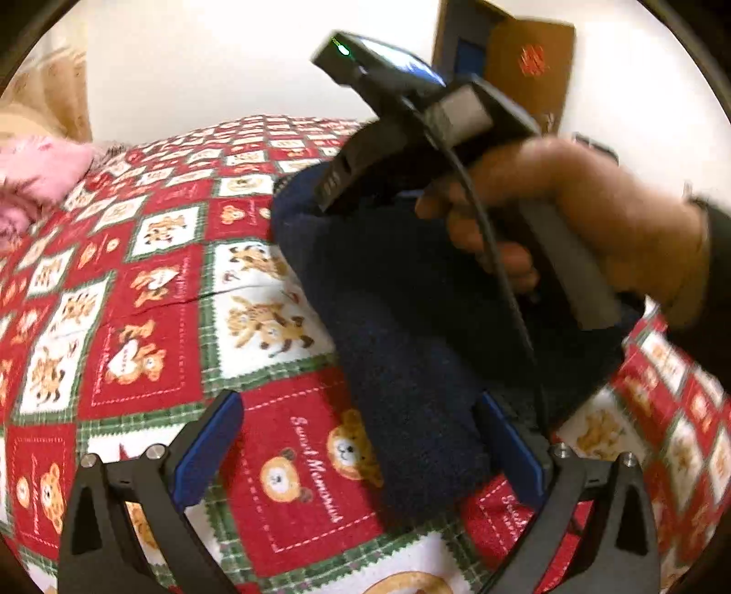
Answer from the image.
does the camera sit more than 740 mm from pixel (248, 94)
yes
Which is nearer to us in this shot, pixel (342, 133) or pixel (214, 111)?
pixel (342, 133)
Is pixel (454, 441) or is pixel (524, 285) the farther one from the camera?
pixel (524, 285)
